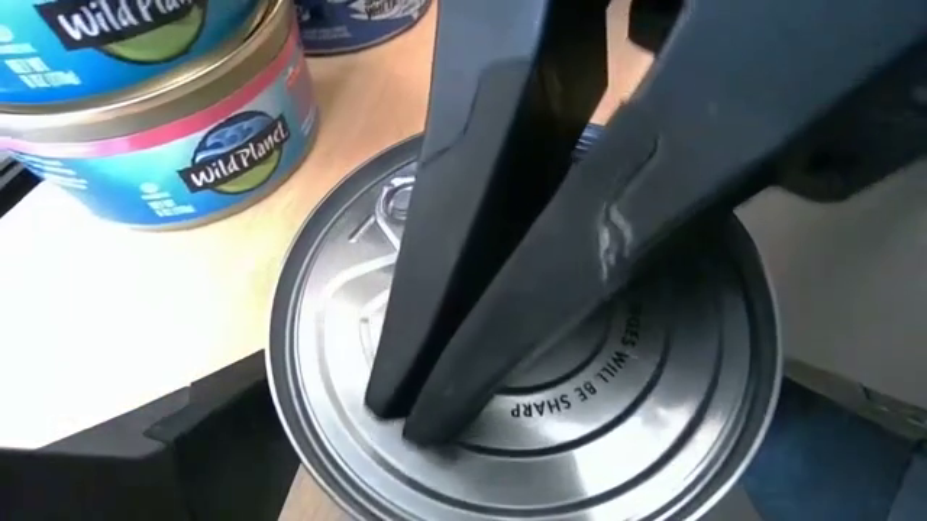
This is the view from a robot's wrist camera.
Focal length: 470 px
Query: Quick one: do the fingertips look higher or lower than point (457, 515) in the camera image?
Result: Higher.
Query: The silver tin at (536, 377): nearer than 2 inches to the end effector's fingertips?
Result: Yes.
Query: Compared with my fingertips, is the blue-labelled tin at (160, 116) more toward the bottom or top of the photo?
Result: Top.
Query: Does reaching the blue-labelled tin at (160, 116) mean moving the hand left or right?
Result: left
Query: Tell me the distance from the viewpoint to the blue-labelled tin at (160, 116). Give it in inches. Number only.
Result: 4
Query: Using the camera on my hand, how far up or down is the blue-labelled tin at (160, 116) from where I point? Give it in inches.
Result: up 2
